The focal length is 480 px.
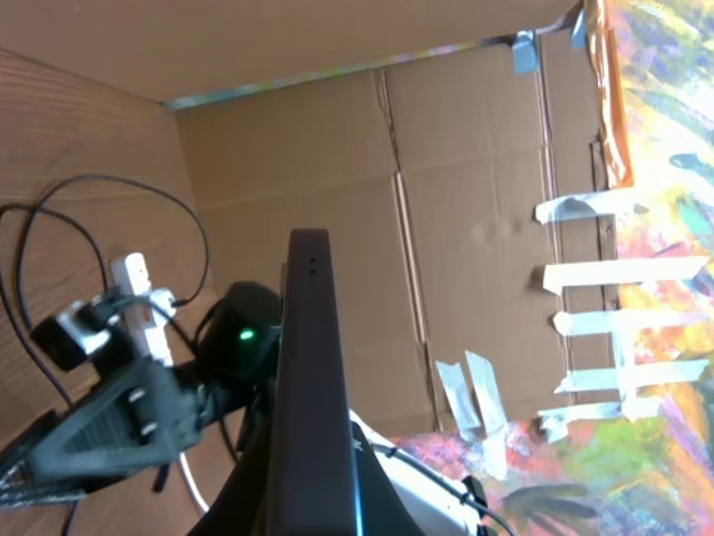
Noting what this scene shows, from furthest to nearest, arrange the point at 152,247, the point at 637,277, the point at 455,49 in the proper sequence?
1. the point at 637,277
2. the point at 455,49
3. the point at 152,247

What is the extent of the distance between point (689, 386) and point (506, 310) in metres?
0.439

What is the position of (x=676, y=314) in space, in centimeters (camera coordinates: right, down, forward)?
(67.3, 10.0, 107.5)

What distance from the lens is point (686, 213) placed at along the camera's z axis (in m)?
1.029

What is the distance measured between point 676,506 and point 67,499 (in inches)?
52.20

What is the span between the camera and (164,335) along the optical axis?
0.715 meters

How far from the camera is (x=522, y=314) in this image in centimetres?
107.5

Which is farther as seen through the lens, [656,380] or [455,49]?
[656,380]

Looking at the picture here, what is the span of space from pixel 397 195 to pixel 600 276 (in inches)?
18.07

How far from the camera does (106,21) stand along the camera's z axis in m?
0.492

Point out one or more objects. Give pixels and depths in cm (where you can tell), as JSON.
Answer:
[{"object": "phone", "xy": [310, 341]}, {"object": "colourful cloth", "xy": [704, 224], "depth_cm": 103.4}, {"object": "cardboard wall", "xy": [436, 194], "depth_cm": 102.1}]

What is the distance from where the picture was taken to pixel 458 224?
1.035m

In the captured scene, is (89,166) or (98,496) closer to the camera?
(98,496)

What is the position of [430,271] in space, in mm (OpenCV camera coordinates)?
(155, 8, 1056)

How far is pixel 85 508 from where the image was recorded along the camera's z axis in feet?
1.650

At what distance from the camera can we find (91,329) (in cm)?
32.5

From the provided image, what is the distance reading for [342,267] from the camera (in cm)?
105.7

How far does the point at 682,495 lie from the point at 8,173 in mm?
1446
